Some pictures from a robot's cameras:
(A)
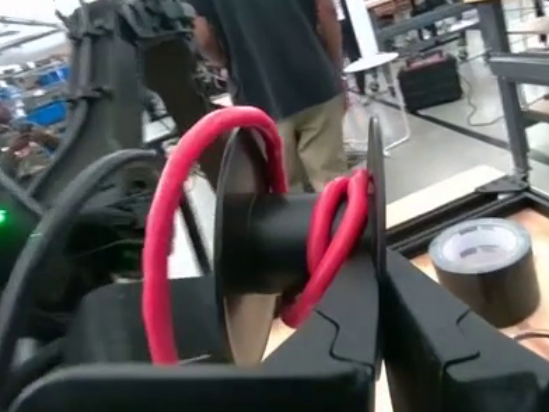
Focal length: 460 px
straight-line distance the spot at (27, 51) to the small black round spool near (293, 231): 534.8 centimetres
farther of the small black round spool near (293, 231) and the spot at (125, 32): The spot at (125, 32)
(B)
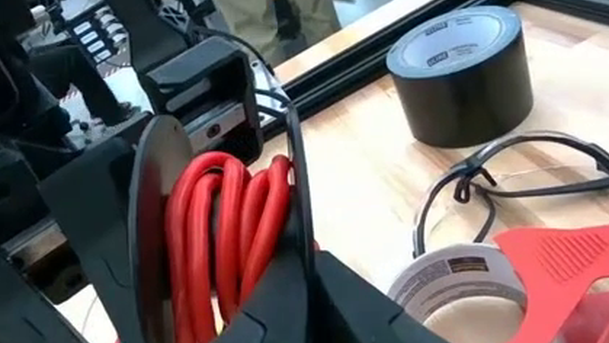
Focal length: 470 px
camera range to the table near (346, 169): 45.0 centimetres
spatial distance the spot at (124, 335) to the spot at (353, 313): 6.9 centimetres
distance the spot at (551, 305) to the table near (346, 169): 25.4 centimetres
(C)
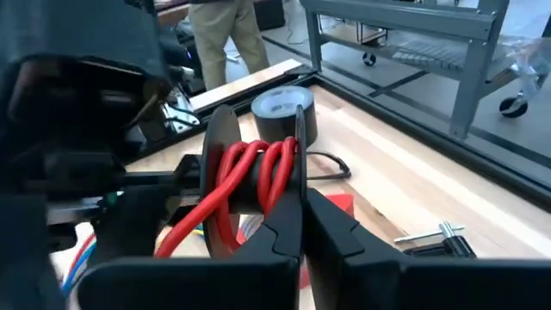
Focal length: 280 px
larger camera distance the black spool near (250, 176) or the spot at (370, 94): The spot at (370, 94)
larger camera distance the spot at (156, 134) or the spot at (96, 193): The spot at (156, 134)
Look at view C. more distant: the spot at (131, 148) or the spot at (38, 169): The spot at (131, 148)
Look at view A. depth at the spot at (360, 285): 8.2 centimetres
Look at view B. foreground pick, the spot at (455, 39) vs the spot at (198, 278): The spot at (198, 278)
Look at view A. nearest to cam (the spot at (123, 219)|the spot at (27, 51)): The spot at (123, 219)
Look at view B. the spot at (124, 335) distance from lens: 11.2 centimetres
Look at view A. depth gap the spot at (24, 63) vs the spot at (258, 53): 340.6 centimetres
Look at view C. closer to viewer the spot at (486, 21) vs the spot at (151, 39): The spot at (151, 39)
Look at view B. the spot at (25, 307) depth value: 11.8 centimetres
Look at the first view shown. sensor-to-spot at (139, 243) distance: 25.2 centimetres
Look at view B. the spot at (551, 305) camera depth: 21.4 centimetres
